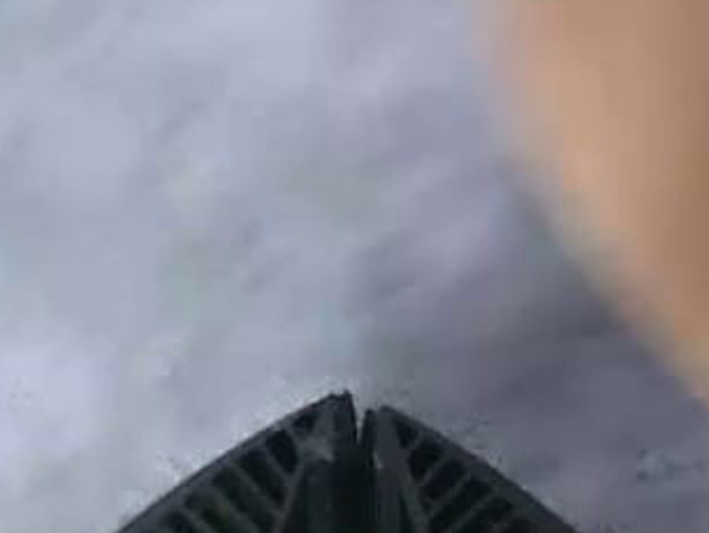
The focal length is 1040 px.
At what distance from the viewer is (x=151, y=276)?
0.141m

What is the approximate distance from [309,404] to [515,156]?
0.042 metres

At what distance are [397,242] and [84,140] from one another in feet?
0.147

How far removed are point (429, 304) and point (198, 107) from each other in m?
0.041

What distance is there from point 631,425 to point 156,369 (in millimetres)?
62

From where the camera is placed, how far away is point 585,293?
0.133 metres

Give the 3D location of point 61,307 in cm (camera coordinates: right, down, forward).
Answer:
(-3.9, 0.5, 14.3)

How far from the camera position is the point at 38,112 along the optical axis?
0.477ft

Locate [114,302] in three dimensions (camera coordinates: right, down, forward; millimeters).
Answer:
(-32, 5, 142)

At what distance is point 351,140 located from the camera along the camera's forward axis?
13.9 cm

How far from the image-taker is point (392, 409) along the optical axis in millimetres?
131

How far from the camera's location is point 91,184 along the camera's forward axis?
0.471ft

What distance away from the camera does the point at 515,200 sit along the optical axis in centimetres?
13.5

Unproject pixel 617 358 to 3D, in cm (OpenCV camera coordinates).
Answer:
(3.4, 1.2, 13.2)

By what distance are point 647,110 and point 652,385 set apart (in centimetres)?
3.6

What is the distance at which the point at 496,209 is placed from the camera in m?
0.136

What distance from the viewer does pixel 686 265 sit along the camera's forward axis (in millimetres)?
131

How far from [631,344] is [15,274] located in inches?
3.23
